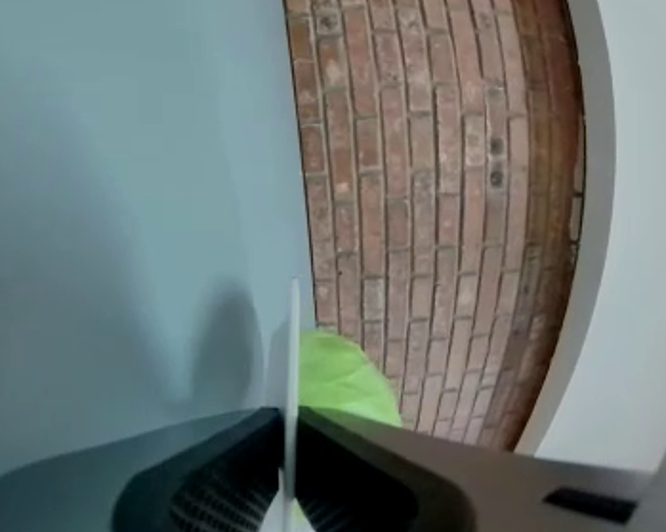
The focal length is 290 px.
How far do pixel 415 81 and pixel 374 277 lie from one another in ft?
1.422

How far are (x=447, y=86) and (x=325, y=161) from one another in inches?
11.96

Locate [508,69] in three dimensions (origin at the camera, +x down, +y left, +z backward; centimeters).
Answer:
(-42.0, -39.4, -52.3)

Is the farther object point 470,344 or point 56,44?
point 470,344

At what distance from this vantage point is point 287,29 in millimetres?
497

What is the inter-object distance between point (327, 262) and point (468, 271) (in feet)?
1.096

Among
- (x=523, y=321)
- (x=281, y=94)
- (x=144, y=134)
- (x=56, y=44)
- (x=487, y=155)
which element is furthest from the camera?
(x=523, y=321)

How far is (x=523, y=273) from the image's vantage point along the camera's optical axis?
66.6 centimetres

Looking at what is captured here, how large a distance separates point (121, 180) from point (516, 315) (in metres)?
0.843

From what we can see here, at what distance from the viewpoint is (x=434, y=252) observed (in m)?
0.651

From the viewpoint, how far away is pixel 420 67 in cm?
52.8

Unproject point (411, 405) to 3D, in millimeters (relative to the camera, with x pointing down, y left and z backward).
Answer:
(402, -236, -790)

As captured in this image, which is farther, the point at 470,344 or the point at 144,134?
the point at 470,344

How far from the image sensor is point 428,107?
0.555m

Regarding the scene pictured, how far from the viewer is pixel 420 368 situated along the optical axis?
29.47 inches

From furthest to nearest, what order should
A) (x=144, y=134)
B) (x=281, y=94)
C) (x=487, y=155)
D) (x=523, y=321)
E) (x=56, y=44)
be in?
(x=523, y=321) → (x=487, y=155) → (x=281, y=94) → (x=144, y=134) → (x=56, y=44)

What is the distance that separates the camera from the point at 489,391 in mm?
777

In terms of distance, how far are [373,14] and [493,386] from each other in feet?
3.212

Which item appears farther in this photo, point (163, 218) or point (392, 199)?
point (392, 199)

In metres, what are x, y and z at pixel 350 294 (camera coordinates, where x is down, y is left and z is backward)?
(0.068, -0.041, -0.681)

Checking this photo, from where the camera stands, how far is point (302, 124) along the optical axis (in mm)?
562

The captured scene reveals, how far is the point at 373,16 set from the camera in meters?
0.491

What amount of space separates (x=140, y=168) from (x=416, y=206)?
590mm
